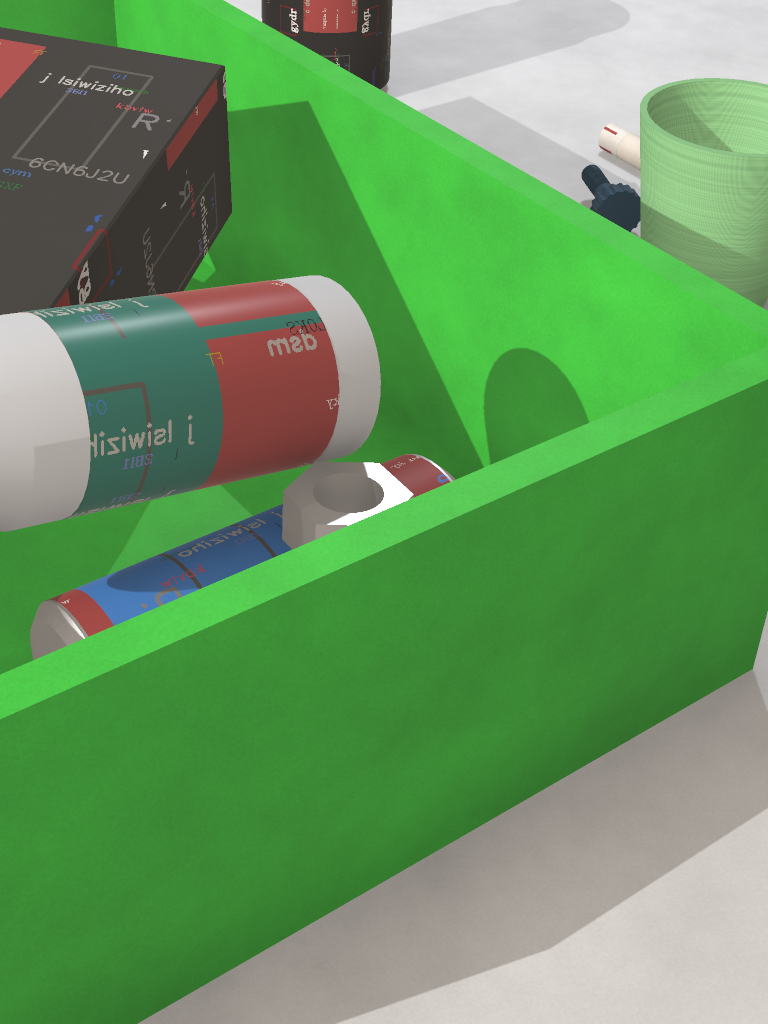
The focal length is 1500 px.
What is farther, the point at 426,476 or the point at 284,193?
the point at 284,193

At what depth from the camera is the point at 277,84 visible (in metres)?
0.57

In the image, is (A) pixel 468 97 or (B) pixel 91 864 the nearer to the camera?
(B) pixel 91 864

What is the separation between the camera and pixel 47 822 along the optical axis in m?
0.31

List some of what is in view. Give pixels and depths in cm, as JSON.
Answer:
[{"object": "cup", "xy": [706, 184], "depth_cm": 60.4}]

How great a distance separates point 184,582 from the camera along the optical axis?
0.42 metres

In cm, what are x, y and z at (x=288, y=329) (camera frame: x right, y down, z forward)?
(-2.6, -5.0, 41.2)

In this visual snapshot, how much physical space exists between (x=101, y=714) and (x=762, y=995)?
0.633ft

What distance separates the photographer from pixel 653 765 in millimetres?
446

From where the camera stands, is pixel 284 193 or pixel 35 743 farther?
pixel 284 193

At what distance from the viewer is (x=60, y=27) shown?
2.121ft

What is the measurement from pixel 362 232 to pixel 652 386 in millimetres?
151

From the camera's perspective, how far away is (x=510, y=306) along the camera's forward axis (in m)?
0.50

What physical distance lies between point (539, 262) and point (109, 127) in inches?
5.89

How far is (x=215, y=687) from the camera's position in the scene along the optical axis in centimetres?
32.3

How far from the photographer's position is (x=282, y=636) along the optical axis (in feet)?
1.07

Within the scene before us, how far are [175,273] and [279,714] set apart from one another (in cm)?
23.0

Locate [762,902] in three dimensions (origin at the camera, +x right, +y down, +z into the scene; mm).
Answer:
(103, 106, 408)
